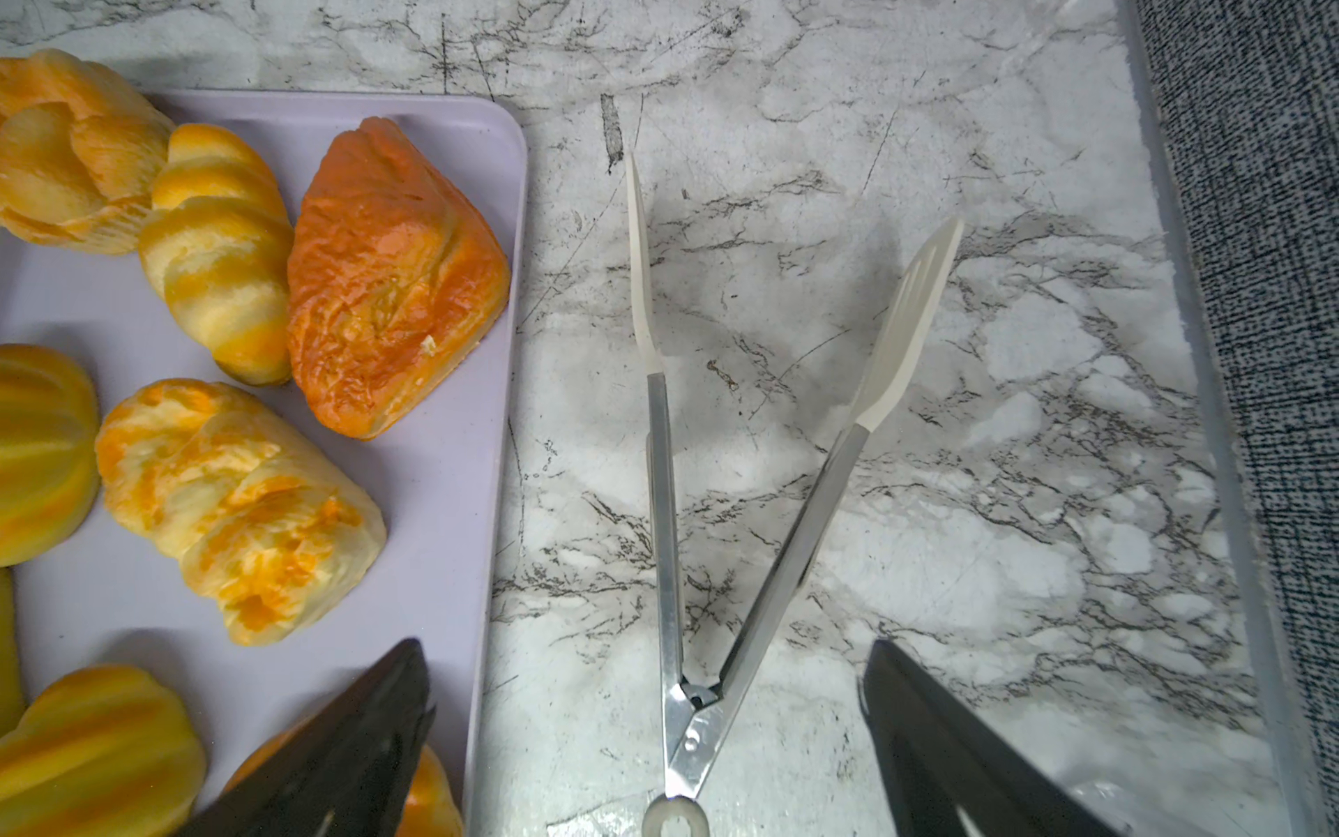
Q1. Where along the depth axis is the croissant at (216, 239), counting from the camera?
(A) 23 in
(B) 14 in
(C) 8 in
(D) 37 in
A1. C

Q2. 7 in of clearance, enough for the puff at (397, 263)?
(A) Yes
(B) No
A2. A

